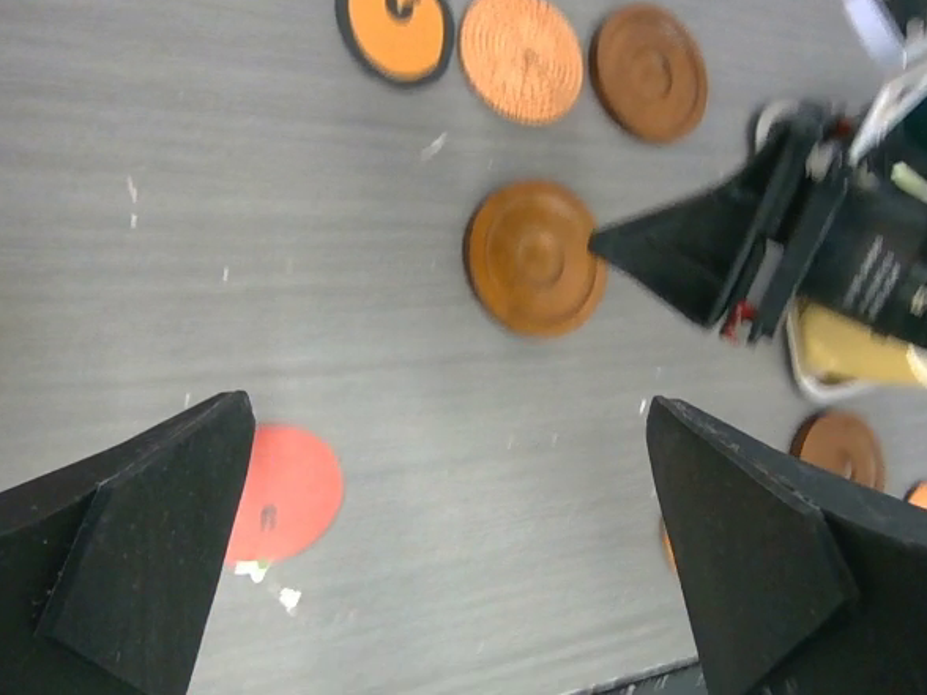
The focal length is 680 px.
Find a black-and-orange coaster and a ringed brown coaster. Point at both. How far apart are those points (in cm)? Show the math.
Black-and-orange coaster: pixel (393, 10), depth ≈ 44.9 cm
Ringed brown coaster: pixel (532, 265), depth ≈ 47.0 cm
Difference in the image plane ≈ 19.2 cm
Depth difference = 47.0 − 44.9 = 2.1 cm
Total distance = √(difference in the image plane² + depth difference²) = √(19.2² + 2.1²) = 19.3 cm
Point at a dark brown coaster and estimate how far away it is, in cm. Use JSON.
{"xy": [834, 443], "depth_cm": 58.0}
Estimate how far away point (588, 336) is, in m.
0.494
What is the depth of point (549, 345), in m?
0.479
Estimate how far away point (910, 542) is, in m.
0.064
